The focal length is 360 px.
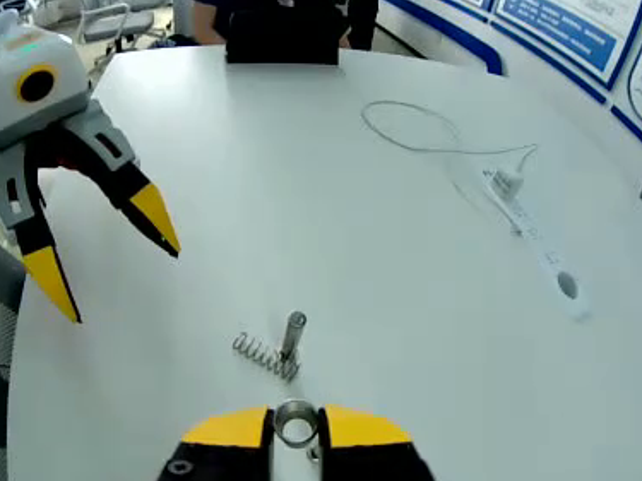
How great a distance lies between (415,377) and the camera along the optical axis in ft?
0.897

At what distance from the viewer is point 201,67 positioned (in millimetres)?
592

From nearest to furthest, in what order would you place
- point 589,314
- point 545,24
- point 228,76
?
point 589,314 → point 228,76 → point 545,24

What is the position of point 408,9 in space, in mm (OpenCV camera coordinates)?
(984, -2486, 3239)

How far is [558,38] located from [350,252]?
247.8 cm

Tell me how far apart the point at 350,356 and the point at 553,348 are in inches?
9.06

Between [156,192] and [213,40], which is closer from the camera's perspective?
[156,192]

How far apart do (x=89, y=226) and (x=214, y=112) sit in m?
0.262

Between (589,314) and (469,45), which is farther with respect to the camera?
(469,45)

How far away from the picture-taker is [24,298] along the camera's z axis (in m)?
0.241

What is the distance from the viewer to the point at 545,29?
1.805 m

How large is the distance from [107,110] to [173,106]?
0.109 meters

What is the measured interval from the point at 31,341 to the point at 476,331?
0.399 meters

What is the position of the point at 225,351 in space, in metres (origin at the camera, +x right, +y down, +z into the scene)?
(-0.072, 0.085, 0.259)

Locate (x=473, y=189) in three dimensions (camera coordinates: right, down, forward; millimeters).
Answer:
(214, -71, 470)

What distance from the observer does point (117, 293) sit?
270mm

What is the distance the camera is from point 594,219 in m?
0.507

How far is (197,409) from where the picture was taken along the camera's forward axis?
0.224 metres

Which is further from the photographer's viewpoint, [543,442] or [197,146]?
[197,146]

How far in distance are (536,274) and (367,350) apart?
0.251 metres

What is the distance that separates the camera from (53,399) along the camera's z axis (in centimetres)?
19.6

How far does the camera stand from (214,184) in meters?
0.381

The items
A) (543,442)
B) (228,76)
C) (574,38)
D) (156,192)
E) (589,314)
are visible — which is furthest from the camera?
(574,38)
